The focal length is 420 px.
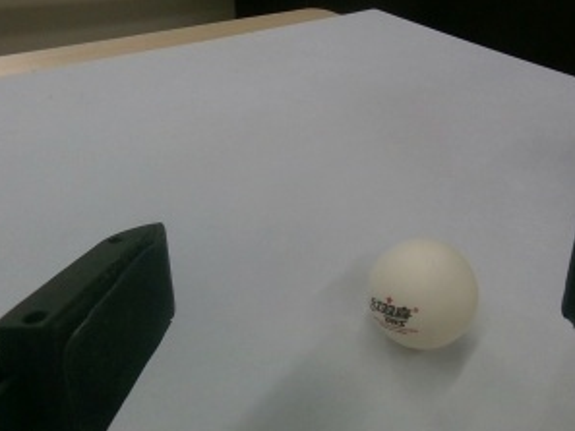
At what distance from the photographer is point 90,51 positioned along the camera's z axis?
0.411 meters

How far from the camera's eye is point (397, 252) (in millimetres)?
146

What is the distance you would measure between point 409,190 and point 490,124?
120 millimetres

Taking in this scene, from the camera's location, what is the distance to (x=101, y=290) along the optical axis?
66 mm

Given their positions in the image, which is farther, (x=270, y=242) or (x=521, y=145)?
(x=521, y=145)

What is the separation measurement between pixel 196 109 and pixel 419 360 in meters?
0.219

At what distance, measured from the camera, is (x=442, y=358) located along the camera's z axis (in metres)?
0.155

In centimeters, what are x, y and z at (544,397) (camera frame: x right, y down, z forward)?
(9.3, 6.6, 14.4)

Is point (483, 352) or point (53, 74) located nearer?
point (483, 352)

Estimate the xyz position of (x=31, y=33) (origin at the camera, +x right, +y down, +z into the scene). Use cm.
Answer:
(-74.8, -53.6, 129.3)

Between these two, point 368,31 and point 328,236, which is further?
point 368,31

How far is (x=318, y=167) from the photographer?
0.249 meters

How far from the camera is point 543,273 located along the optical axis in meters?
0.190

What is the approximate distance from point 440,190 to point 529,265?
6.5cm

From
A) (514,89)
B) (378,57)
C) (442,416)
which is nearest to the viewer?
(442,416)

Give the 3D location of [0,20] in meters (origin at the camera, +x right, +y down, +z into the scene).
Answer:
(-0.795, -0.546, 1.234)

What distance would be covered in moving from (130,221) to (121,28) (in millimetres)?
1467

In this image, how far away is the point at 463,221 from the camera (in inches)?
8.54

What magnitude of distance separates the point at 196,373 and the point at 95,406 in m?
0.089

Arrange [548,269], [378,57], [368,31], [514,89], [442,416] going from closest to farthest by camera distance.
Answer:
[442,416] < [548,269] < [514,89] < [378,57] < [368,31]

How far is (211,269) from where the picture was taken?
185 millimetres

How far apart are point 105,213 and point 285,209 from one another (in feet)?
0.284

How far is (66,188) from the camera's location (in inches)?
8.73
